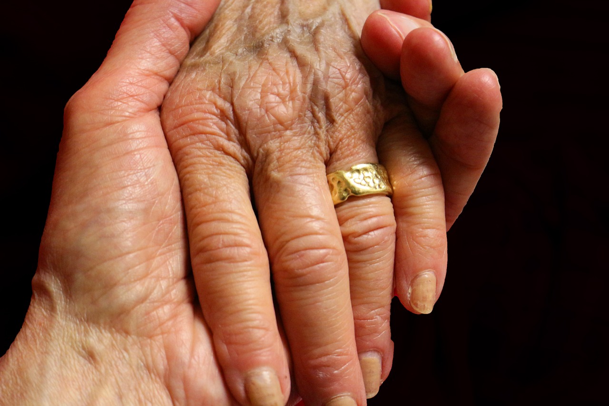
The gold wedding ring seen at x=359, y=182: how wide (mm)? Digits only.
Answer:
9
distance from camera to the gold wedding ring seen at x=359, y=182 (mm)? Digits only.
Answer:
238
